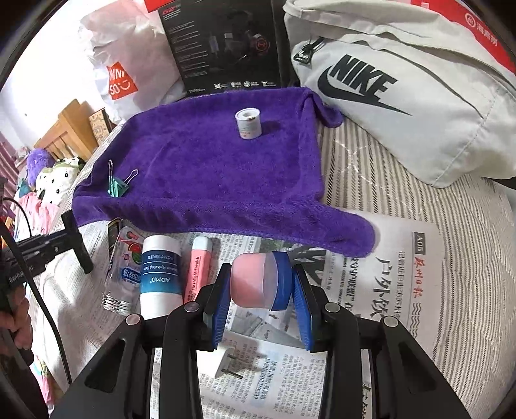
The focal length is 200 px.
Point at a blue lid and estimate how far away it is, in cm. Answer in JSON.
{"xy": [283, 293], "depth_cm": 10.6}
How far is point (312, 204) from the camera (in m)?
0.13
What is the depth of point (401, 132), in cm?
16.1
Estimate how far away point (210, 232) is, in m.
0.18
